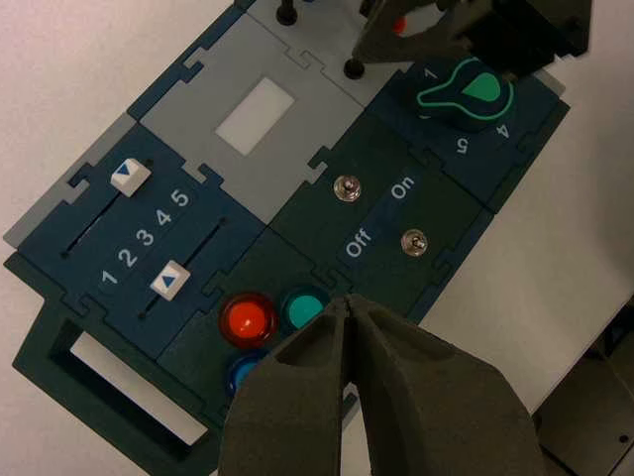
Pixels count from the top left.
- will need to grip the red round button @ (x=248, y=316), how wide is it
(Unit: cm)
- about 3.2 cm
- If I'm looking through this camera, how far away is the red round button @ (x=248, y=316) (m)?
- about 0.241 m
